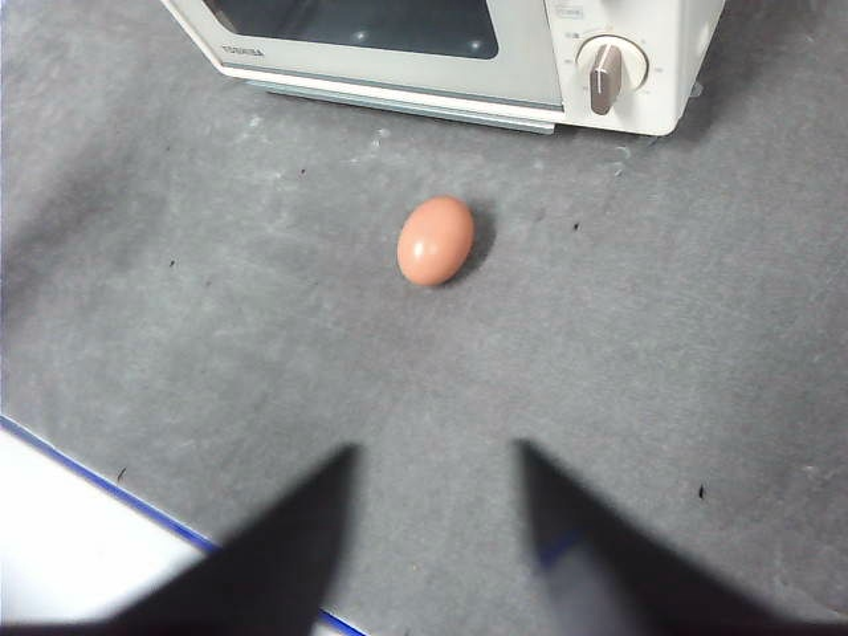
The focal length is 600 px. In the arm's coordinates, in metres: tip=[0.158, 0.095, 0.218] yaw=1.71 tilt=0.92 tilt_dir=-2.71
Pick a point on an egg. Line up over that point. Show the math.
Egg: at (437, 235)
Spot straight below the gripper: (577, 567)
Gap right in the picture ~ -0.055 m
Gap up in the picture ~ 0.176 m
Picture right, in the arm's axes = (cos(yaw), sin(yaw)) = (cos(1.71), sin(1.71)) = (-0.139, 0.990)
Picture up, in the arm's axes = (-sin(yaw), cos(yaw)) = (-0.990, -0.139)
Move = gap right * picture right + gap up * picture up = -0.055 * (-0.139, 0.990) + 0.176 * (-0.990, -0.139) = (-0.167, -0.079) m
New position = tip + move = (0.158, 0.095) + (-0.167, -0.079) = (-0.009, 0.016) m
Distance to move = sqrt((-0.167)**2 + (-0.079)**2) = 0.185 m
Lined up before moving (within 0.02 m)? 0.185 >= 0.02, so no
